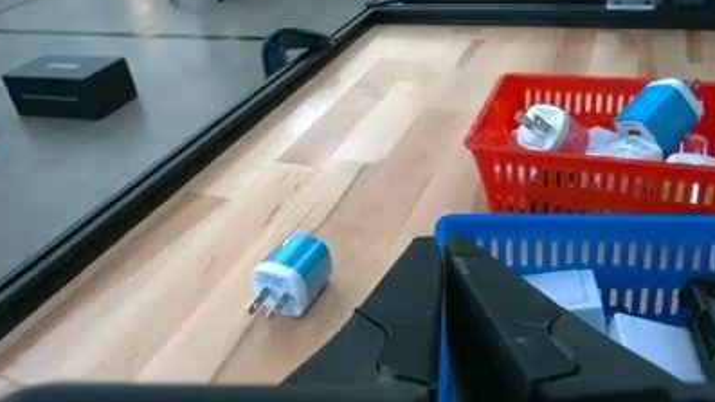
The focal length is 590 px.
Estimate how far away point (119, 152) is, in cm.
237.5
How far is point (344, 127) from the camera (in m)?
0.503
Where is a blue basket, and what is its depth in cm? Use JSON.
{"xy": [645, 251], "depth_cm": 26.6}
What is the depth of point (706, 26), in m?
0.607
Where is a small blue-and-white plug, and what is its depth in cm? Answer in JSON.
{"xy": [294, 271], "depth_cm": 30.4}
